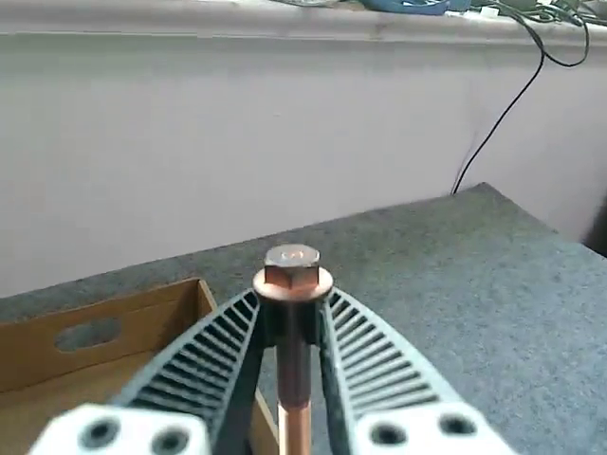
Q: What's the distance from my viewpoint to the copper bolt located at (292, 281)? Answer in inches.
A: Approx. 4.4 inches
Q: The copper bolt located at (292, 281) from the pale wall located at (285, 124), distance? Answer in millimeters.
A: Approx. 361 millimeters
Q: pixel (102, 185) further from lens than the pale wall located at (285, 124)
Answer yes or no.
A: No
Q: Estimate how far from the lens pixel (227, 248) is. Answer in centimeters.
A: Approx. 48.4 centimeters
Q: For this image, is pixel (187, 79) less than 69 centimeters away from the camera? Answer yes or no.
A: Yes
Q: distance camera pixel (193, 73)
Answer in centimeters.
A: Approx. 37.1 centimeters
